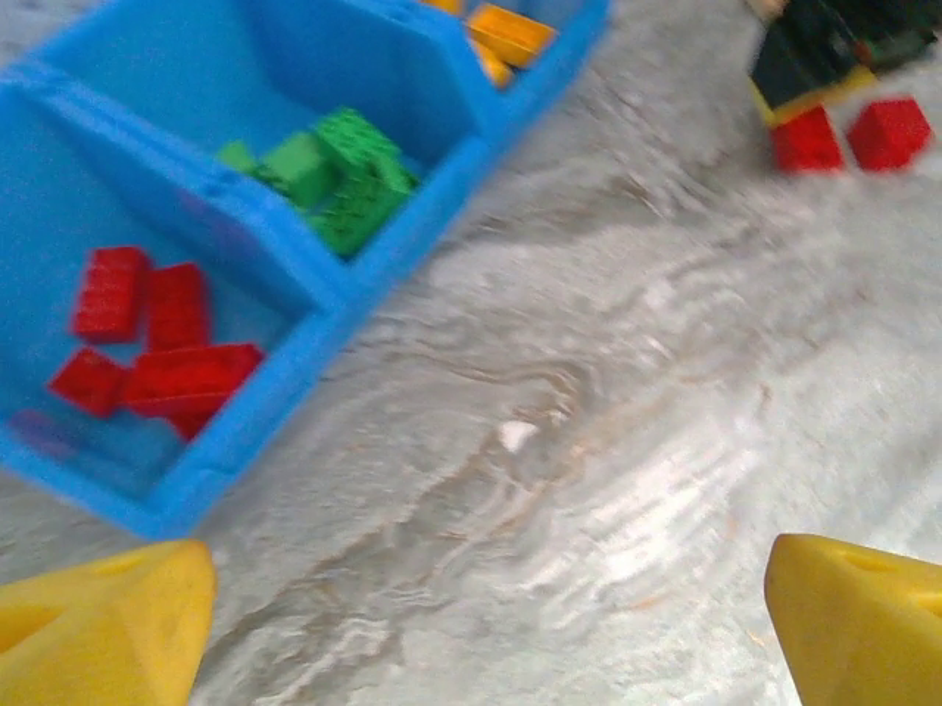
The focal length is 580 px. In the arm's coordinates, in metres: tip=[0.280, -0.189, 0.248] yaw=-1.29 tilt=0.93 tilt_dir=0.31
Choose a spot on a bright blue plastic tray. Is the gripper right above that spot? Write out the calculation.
Bright blue plastic tray: at (119, 111)
Spot straight below the gripper: (509, 629)
Error right in the image ≈ -0.202 m
Error up in the image ≈ 0.248 m
Image right, in the arm's axes = (cos(yaw), sin(yaw)) = (cos(-1.29), sin(-1.29)) = (0.277, -0.961)
Image up, in the arm's axes = (-sin(yaw), cos(yaw)) = (0.961, 0.277)
Move = error right * image right + error up * image up = -0.202 * (0.277, -0.961) + 0.248 * (0.961, 0.277) = (0.182, 0.263) m
Target = tip + move = (0.280, -0.189) + (0.182, 0.263) = (0.462, 0.074) m
Distance to move = sqrt(0.182^2 + 0.263^2) = 0.320 m
Lined up (within 0.02 m)? 0.320 >= 0.02, so no
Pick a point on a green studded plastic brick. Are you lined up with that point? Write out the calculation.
Green studded plastic brick: at (237, 147)
Spot straight below the gripper: (509, 629)
Error right in the image ≈ -0.180 m
Error up in the image ≈ 0.302 m
Image right, in the arm's axes = (cos(yaw), sin(yaw)) = (cos(-1.29), sin(-1.29)) = (0.277, -0.961)
Image up, in the arm's axes = (-sin(yaw), cos(yaw)) = (0.961, 0.277)
Move = error right * image right + error up * image up = -0.180 * (0.277, -0.961) + 0.302 * (0.961, 0.277) = (0.240, 0.257) m
Target = tip + move = (0.280, -0.189) + (0.240, 0.257) = (0.520, 0.068) m
Distance to move = sqrt(0.240^2 + 0.257^2) = 0.352 m
Lined up (within 0.02 m)? 0.352 >= 0.02, so no
